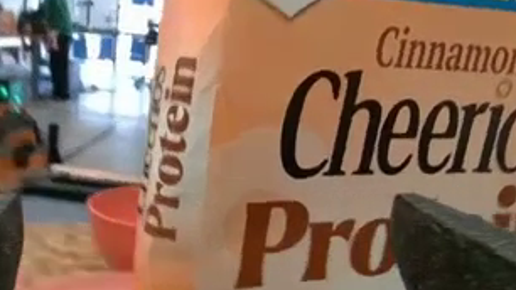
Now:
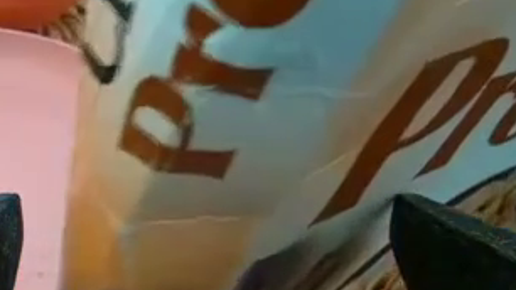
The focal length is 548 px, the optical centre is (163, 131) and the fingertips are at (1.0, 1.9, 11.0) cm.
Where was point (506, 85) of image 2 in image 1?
[330, 230]
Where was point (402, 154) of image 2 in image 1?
[274, 257]
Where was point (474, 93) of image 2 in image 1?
[304, 229]
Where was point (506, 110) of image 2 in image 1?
[348, 248]
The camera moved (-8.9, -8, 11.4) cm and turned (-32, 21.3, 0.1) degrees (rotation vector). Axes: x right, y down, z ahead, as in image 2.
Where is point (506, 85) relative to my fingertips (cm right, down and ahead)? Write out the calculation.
Same point in image 1: (330, 230)
Lens distortion: small
Corrected for the turn = (330, 230) rotated by (32, -21.3, -0.1) degrees = (119, -89)
Parallax in x = 119 − 506 = -387 px
Pixels from centre = 119 − 163 = -44 px
Depth = (focal length × move right − pixels from centre × move ahead) / parallax = (548 × (-8.9) − (-44) × 11.4) / (-387) = (-4877.2 − (-501.6)) / (-387) = -4375.6 / (-387) = 11.3 cm
Right of the camera = (x − centre x) × depth / focal length = (506 − 163) × 11.3 / 548 = 7.1 cm
Down from the camera = (y − centre y) × depth / focal length = (85 − 131) × 11.3 / 548 = -0.9 cm
Offset = (right, down, depth) − fingertips = (7.1, -0.9, 11.3) − (1.0, 1.9, 11.0) = (6.1, -2.8, 0.3) cm
Is that point where the fingertips would close? no
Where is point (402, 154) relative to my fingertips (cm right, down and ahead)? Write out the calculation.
Same point in image 1: (274, 257)
Lens distortion: small
Corrected for the turn = (274, 257) rotated by (32, -21.3, -0.1) degrees = (62, -62)
Parallax in x = 62 − 402 = -340 px
Pixels from centre = 62 − 163 = -101 px
Depth = (focal length × move right − pixels from centre × move ahead) / parallax = (548 × (-8.9) − (-101) × 11.4) / (-340) = (-4877.2 − (-1151.4)) / (-340) = -3725.8 / (-340) = 11.0 cm
Right of the camera = (x − centre x) × depth / focal length = (402 − 163) × 11.0 / 548 = 4.8 cm
Down from the camera = (y − centre y) × depth / focal length = (154 − 131) × 11.0 / 548 = 0.5 cm
Offset = (right, down, depth) − fingertips = (4.8, 0.5, 11.0) − (1.0, 1.9, 11.0) = (3.8, -1.4, 0.0) cm
Is that point where the fingertips would close? maybe
